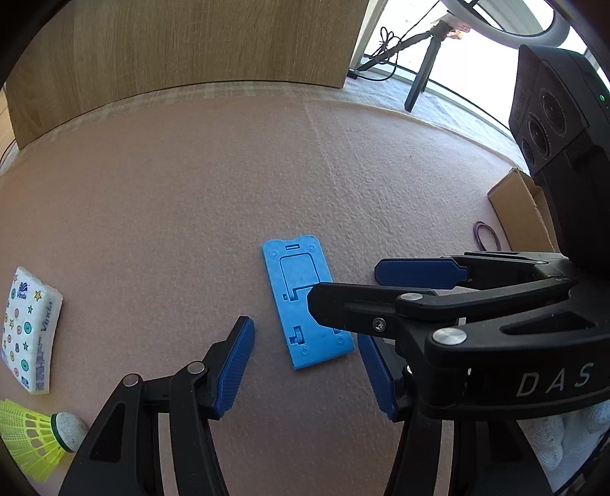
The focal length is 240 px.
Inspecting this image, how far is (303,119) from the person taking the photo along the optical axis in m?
0.207

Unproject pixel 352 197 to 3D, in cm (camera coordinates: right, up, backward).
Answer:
(3.6, 4.9, -17.6)

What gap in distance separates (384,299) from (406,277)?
0.070 meters

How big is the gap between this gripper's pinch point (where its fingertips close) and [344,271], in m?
0.041

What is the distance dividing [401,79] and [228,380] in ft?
1.853

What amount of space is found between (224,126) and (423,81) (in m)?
0.316

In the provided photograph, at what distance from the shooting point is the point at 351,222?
0.545 ft

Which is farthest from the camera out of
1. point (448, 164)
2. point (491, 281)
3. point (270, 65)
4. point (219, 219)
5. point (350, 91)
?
point (350, 91)

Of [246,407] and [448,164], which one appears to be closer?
[246,407]

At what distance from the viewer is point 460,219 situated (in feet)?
0.672

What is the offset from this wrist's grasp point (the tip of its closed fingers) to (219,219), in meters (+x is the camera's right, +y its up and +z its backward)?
(-0.056, 0.061, -0.013)

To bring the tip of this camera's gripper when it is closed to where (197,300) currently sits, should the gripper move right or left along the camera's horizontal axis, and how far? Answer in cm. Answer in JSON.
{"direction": "left", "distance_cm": 6.1}

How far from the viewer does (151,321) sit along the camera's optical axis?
0.109m

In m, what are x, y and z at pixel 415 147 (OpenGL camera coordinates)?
(0.131, 0.135, -0.237)

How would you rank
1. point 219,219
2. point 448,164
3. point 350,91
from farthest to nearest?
point 350,91 → point 448,164 → point 219,219

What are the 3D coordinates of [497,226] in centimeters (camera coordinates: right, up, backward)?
(24.7, 4.4, -22.7)

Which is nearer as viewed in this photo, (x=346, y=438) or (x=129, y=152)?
(x=346, y=438)

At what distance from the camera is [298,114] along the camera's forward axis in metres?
0.209

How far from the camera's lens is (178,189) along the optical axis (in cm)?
14.5

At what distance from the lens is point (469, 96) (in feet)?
1.402

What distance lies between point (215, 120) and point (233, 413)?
0.233 metres

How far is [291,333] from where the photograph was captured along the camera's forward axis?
0.120 m

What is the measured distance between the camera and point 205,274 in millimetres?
128

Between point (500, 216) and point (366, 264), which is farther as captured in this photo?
point (500, 216)

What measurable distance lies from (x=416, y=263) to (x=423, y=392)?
10.3cm

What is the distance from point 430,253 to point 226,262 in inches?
6.07

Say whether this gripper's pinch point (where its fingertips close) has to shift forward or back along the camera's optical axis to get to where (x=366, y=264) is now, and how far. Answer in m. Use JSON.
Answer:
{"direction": "forward", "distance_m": 0.024}
